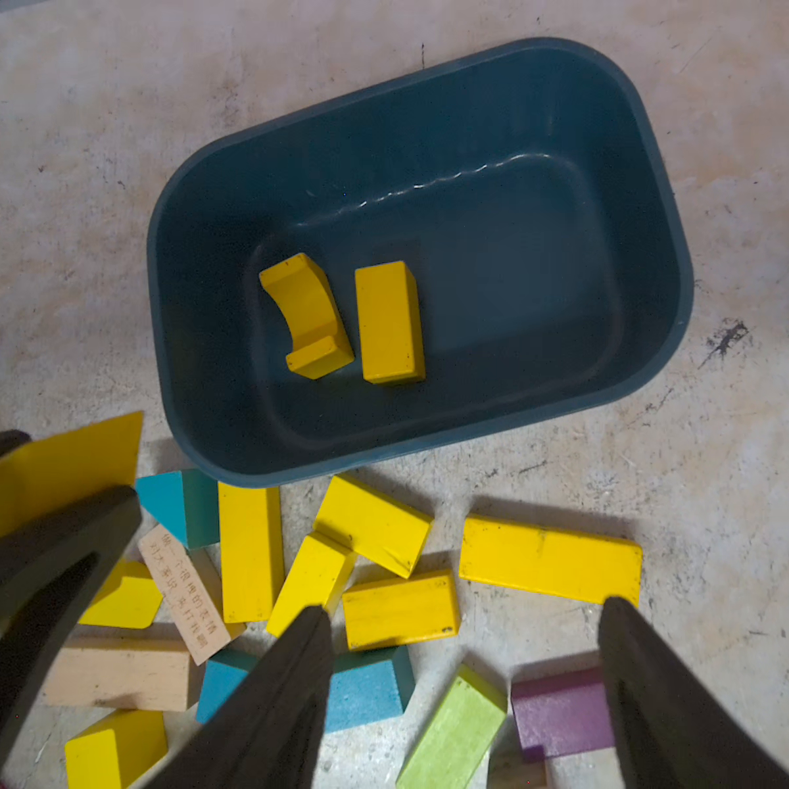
Which of the two, the dark teal rectangular plastic bin at 484,171 or the small yellow block at 524,557, is closer to the gripper's fingertips right now?
The small yellow block
Would a 260 mm advance along the gripper axis leave the fingertips short of the level of the yellow brick at 379,527? Reply YES or NO.
NO
what side of the gripper is the yellow brick at 379,527 on, horizontally speaking, in this image?
Left
